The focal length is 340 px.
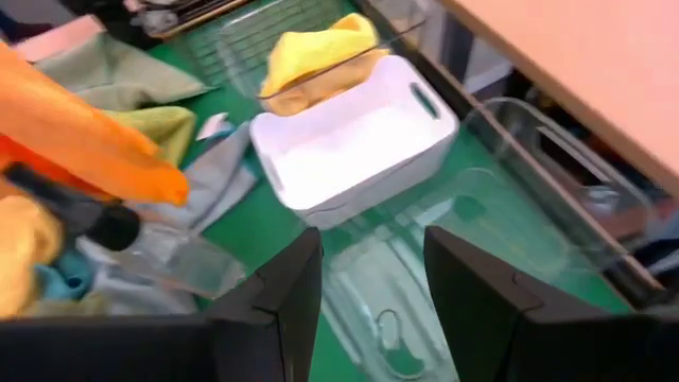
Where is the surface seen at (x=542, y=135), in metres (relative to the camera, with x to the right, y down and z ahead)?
(0.198, -0.053, 0.332)

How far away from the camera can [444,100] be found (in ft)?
1.54

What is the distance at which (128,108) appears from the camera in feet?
1.66

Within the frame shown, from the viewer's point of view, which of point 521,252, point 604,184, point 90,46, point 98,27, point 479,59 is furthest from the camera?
point 479,59

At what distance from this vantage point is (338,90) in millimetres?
426

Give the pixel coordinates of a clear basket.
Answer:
(384,284)

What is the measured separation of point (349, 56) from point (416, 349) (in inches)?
12.83

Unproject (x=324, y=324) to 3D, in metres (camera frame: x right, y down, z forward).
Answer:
(-0.015, 0.140, 0.359)

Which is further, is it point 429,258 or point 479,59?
point 479,59

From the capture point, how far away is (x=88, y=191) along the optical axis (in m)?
0.22

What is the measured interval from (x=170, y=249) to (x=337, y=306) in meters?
0.18

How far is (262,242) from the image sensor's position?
412 millimetres

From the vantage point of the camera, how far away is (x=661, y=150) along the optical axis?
1.240ft

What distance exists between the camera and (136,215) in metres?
0.25

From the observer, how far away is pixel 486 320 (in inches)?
2.71

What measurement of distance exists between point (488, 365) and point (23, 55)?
876 millimetres

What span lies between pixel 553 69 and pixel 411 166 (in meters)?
0.26
